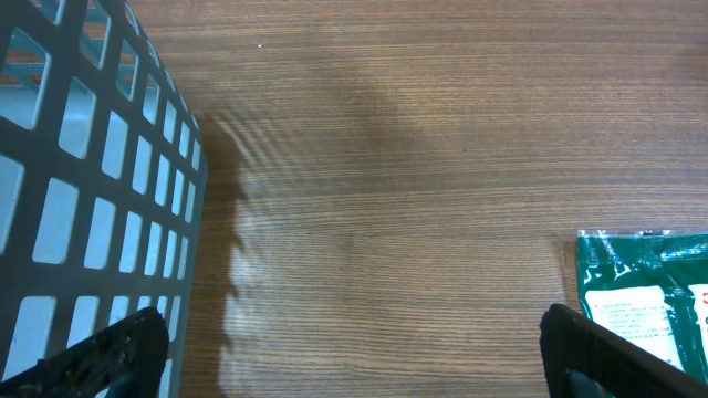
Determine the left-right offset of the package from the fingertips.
Right 8.7 inches
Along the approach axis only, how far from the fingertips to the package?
~5.9 inches
